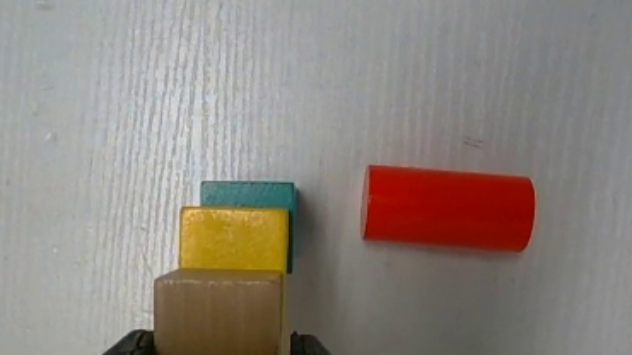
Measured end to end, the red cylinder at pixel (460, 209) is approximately five centimetres.
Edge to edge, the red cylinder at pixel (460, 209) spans two centimetres.
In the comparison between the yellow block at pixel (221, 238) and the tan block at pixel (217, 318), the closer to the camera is the tan block.
